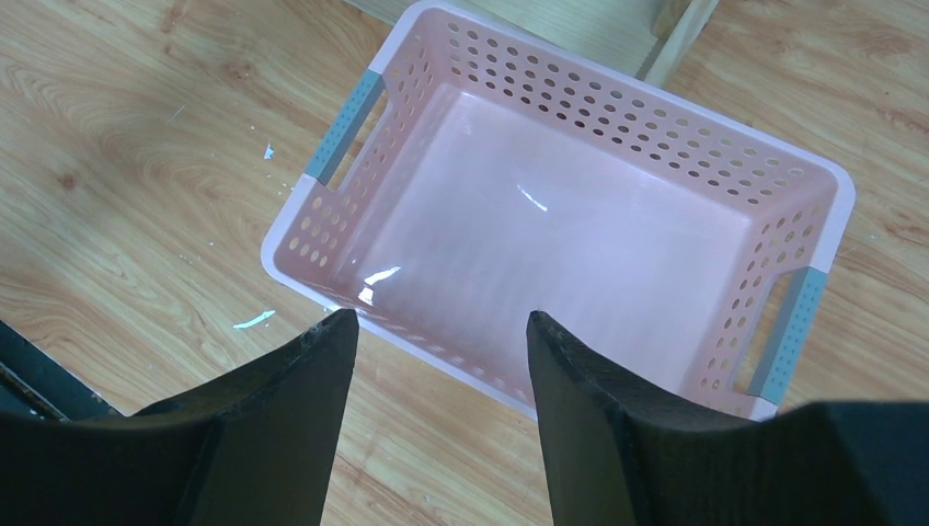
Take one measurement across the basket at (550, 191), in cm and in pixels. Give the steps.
Real size ~ 29.6 cm
Edges: (325, 139), (803, 341)
Size in the image = sqrt((803 - 325)**2 + (341 - 139)**2) = 519 px
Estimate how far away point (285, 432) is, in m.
0.088
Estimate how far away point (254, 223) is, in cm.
37.4
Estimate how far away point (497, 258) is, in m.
0.353
